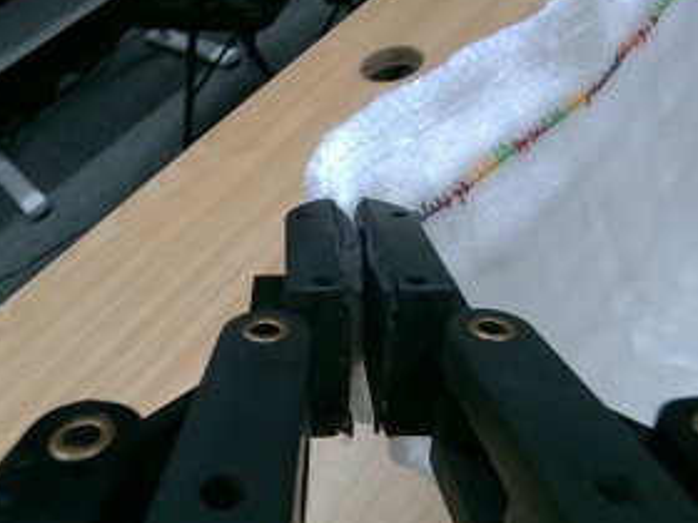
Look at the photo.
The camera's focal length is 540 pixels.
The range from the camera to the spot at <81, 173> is 63.2 inches.
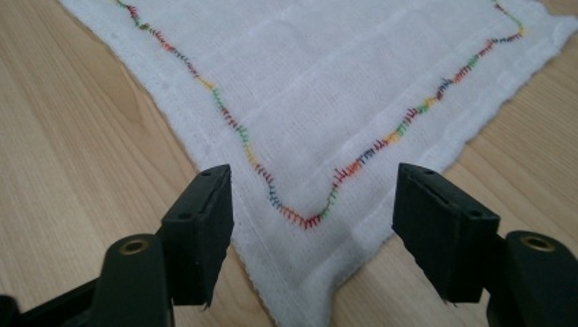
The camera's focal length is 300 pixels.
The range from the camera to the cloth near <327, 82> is 6.5 inches.
